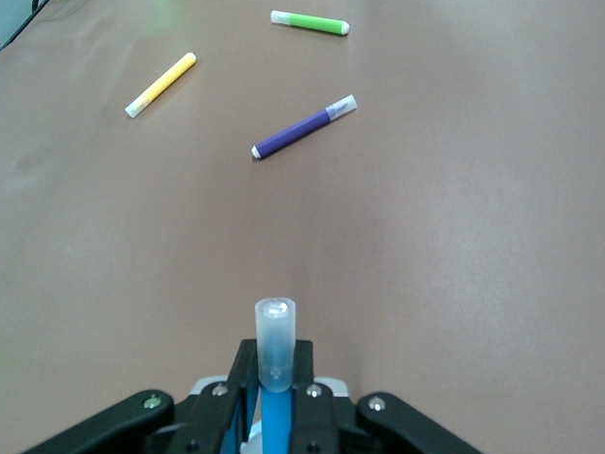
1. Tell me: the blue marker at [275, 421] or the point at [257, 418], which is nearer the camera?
The blue marker at [275, 421]
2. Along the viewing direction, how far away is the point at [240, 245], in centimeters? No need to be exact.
About 38cm
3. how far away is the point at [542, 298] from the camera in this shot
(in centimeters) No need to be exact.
About 29cm
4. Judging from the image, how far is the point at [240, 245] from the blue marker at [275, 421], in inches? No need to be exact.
About 10in
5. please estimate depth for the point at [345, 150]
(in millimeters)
About 405mm
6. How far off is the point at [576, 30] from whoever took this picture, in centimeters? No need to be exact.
About 40cm
